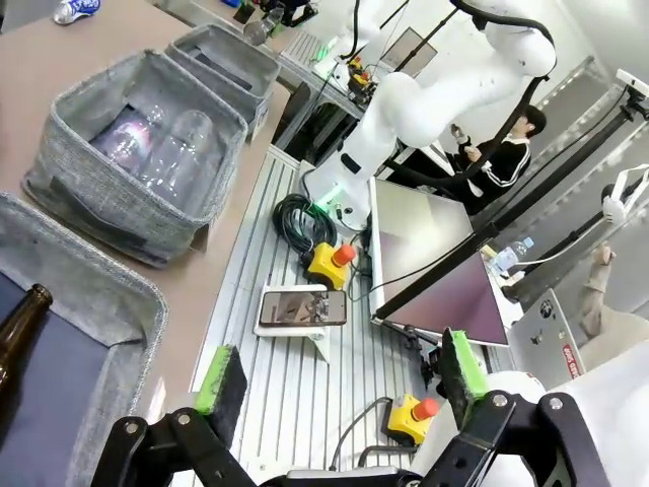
Prompt: From the camera, how far is the point at (544, 318)? No need to be exact. Answer in a sentence.
Response: Relative to the camera, the point at (544, 318) sits at a depth of 0.87 m.

Prompt: From the camera, how far is the point at (555, 23)? No need to be exact. Answer in a sentence.
Response: Relative to the camera, the point at (555, 23) sits at a depth of 2.46 m.

Prompt: From the camera, how far is the point at (308, 421)? No need to be exact. Answer in a sentence.
Response: Relative to the camera, the point at (308, 421) sits at a depth of 0.55 m.

Prompt: From the camera, how far is the point at (293, 167)? No need to be exact. Answer in a sentence.
Response: Relative to the camera, the point at (293, 167) sits at a depth of 0.99 m.

Prompt: From the camera, how far is the point at (127, 434)? No need to be exact. Answer in a sentence.
Response: Relative to the camera, the point at (127, 434) sits at a depth of 0.08 m.

